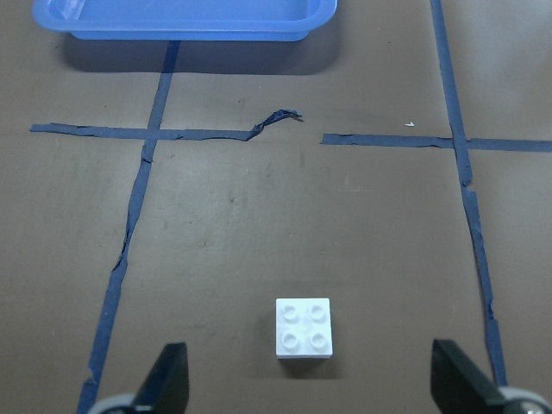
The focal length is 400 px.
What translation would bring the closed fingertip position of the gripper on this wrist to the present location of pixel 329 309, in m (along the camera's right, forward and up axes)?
(0.017, 0.073, -0.001)

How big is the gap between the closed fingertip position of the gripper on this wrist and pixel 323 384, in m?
0.088

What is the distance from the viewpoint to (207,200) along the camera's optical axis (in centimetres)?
29.0

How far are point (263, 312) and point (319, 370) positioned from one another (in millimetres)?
48

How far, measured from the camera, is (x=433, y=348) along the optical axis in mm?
143

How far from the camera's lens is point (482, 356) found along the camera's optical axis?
23.8cm

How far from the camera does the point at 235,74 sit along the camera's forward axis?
0.343m

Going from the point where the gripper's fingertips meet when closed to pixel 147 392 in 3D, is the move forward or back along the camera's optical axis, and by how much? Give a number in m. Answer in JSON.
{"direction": "back", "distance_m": 0.047}

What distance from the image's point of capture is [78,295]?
0.858 feet

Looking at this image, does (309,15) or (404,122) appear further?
(309,15)

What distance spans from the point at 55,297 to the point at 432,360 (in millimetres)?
234

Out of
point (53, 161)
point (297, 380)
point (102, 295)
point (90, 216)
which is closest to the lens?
point (297, 380)

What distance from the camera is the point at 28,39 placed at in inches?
14.58

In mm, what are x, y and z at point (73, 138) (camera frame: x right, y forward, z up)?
(-166, 318, 53)

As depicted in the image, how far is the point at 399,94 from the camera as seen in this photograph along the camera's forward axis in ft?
1.078

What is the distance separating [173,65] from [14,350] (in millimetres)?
247

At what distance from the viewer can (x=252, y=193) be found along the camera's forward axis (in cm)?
29.2

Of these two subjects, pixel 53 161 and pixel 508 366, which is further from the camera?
pixel 53 161

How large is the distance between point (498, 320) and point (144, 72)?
0.331 m

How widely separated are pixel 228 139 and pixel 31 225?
0.511 feet

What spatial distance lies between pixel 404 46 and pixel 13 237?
1.144 ft

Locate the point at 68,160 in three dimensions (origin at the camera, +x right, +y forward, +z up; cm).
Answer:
(-16.5, 30.9, 3.4)

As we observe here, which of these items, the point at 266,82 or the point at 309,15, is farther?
the point at 309,15

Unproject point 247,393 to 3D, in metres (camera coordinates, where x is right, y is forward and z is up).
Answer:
(-0.019, 0.232, -0.110)

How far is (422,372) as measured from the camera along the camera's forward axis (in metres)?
0.235

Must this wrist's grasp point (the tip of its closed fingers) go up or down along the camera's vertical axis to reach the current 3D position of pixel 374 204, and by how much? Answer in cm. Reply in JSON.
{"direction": "up", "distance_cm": 6.0}

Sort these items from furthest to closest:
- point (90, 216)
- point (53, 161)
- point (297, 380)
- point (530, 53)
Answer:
1. point (530, 53)
2. point (53, 161)
3. point (90, 216)
4. point (297, 380)
